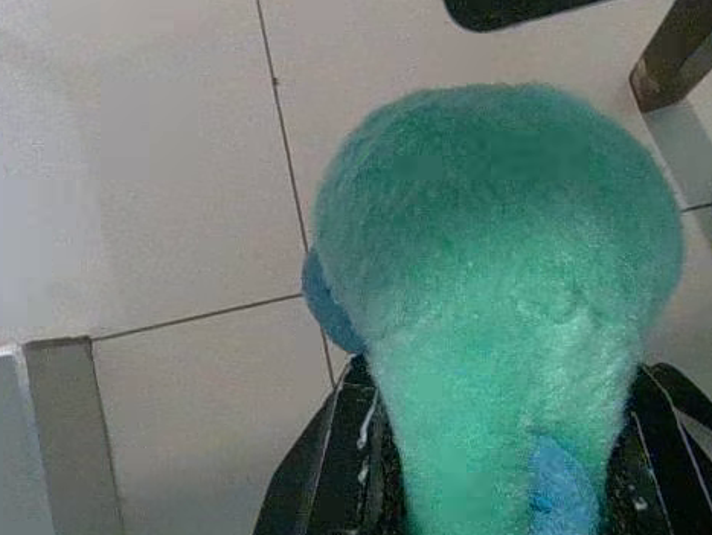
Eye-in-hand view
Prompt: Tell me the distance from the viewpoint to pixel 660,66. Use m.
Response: 0.526 m

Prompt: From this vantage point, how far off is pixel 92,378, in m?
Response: 0.701 m

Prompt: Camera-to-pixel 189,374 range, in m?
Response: 0.678 m

